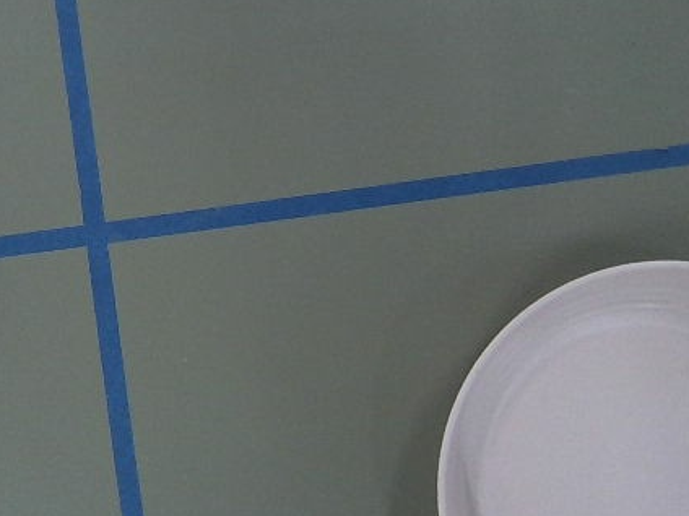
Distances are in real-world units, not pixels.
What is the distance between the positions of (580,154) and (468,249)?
2.71 inches

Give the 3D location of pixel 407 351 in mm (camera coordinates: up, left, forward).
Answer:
(-44, -29, 356)

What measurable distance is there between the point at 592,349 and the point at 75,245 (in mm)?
243

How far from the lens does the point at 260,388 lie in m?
0.350

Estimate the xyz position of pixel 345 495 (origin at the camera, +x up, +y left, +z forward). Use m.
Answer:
(-0.111, 0.000, 0.352)

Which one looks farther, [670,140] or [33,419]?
[670,140]

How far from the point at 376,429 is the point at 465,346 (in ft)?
0.186

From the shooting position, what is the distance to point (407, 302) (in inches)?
14.04

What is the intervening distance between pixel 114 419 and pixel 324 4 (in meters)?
0.219

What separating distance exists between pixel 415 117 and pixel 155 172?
125 millimetres

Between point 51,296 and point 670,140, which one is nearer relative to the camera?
point 51,296

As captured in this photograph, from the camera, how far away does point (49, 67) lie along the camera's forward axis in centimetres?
34.6

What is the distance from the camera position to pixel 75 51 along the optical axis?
13.65 inches

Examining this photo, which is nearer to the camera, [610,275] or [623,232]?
[610,275]

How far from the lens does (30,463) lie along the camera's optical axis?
0.341 meters

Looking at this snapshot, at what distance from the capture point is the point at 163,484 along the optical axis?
13.62 inches

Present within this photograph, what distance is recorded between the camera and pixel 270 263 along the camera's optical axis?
0.352 metres

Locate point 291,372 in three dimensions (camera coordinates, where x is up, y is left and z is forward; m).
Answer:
(-0.054, 0.025, 0.352)

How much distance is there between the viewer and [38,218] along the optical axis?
344mm

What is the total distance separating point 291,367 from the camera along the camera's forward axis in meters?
0.352

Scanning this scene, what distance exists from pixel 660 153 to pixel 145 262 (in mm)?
247
